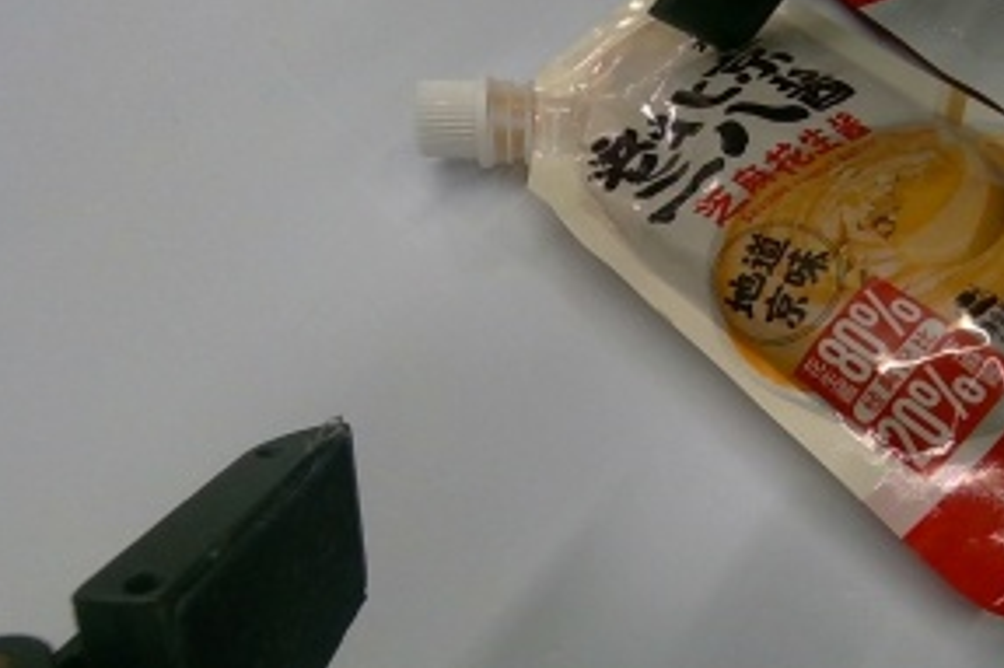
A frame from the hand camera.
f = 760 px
To set a sponge in the opposite half of the image from the red seasoning packet near <935, 285>, should the robot put it in the right or left half?
Left

If pixel rows were numbered from the bottom of the photo upward, which of the red seasoning packet near <935, 285> or the white ribbed cap near <470, 113> would sit on a higher-numbered row?
The white ribbed cap

Sorting the red seasoning packet near <935, 285> and the white ribbed cap near <470, 113> by pixel x in descending order, which comes first, the red seasoning packet near <935, 285> or the white ribbed cap near <470, 113>?
The red seasoning packet

If the image is read out row by row starting from the top, is the white ribbed cap near <470, 113> reached before the red seasoning packet near <935, 285>?
Yes

